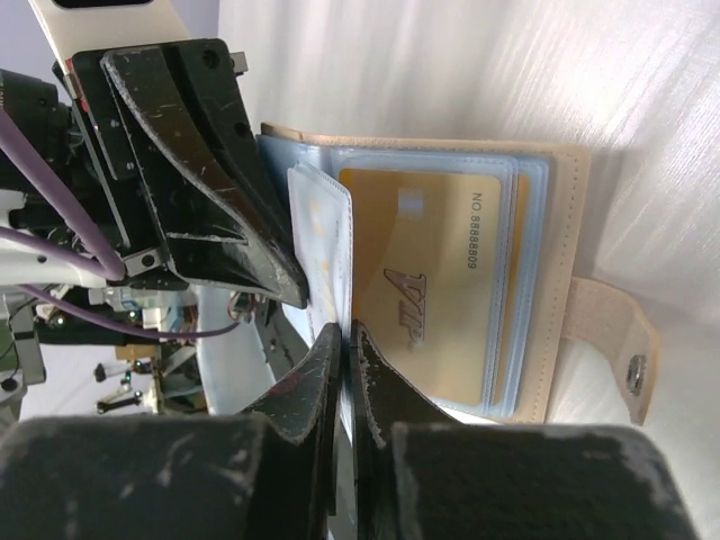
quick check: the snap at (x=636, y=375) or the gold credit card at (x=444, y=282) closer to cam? snap
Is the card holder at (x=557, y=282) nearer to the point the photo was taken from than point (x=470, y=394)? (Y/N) Y
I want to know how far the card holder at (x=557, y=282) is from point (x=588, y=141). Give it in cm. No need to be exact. 5
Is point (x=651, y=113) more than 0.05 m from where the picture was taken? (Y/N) Y
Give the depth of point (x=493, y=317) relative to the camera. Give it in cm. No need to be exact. 15
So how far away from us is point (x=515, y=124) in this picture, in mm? 162
